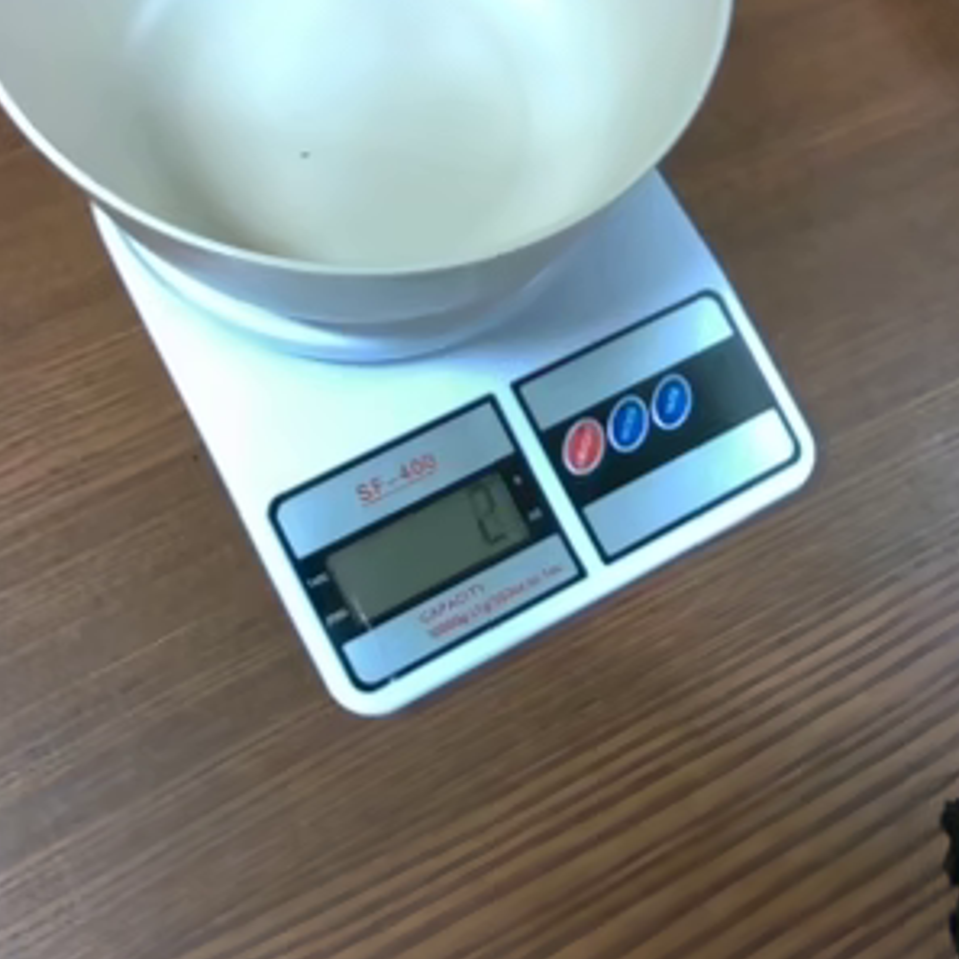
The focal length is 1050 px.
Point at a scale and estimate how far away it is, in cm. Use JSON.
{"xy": [479, 476], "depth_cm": 27.9}
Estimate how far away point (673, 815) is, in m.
0.28
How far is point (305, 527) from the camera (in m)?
0.27
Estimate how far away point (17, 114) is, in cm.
20.0
